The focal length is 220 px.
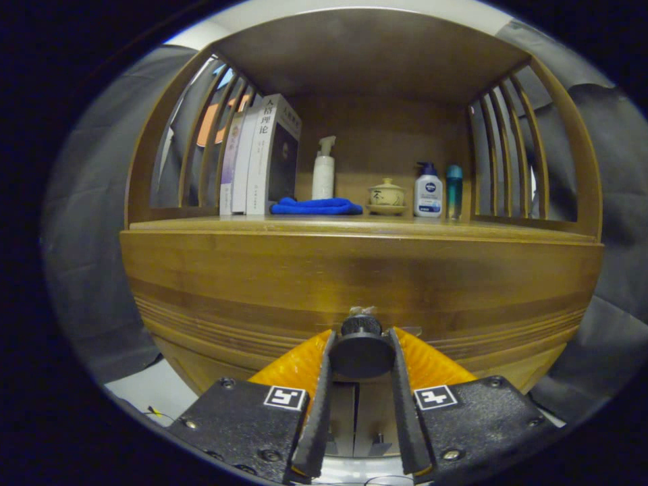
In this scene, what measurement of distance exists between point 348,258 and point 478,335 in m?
0.129

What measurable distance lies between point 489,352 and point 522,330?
4.0 cm

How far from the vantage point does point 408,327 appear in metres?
0.135

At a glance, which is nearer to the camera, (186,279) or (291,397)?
(291,397)

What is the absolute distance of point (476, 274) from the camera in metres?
0.121

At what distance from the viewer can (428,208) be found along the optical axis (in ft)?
1.353

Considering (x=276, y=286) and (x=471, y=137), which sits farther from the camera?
(x=471, y=137)

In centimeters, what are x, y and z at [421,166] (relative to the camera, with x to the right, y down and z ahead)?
(21.7, -20.7, 43.8)

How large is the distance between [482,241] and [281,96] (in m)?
0.431

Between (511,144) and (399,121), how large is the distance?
0.913 feet

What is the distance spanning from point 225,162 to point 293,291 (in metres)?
0.338

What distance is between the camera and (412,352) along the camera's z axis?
100 mm

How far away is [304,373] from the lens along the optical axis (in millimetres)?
89

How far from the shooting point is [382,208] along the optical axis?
1.312 feet

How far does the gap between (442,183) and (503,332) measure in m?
0.383

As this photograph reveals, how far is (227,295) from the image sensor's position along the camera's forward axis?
0.153 m

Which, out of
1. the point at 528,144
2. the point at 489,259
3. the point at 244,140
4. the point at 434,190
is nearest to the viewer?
the point at 489,259

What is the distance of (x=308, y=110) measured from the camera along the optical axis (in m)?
0.460

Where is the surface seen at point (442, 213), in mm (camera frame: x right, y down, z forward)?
(263, -78, 434)

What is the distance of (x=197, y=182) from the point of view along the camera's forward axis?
307 mm

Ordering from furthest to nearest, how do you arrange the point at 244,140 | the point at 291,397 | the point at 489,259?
the point at 244,140 → the point at 489,259 → the point at 291,397

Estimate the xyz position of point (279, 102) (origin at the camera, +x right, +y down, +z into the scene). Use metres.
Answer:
(-0.102, -0.303, 0.324)

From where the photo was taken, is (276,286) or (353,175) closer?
(276,286)
